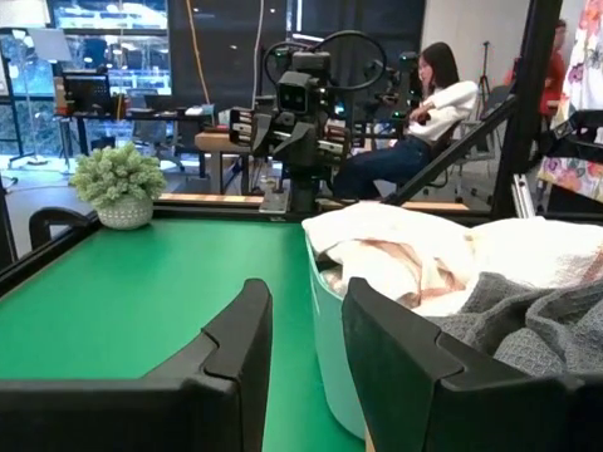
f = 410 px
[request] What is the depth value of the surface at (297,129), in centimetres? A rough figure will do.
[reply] 57 cm.
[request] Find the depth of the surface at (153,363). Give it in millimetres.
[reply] 327 mm.
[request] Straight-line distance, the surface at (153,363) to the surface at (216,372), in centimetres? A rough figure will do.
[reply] 30 cm.
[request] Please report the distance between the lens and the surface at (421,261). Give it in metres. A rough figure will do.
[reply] 0.26 m.
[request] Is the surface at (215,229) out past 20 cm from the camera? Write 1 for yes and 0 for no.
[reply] 1
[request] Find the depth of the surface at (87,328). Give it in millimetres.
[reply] 360 mm.
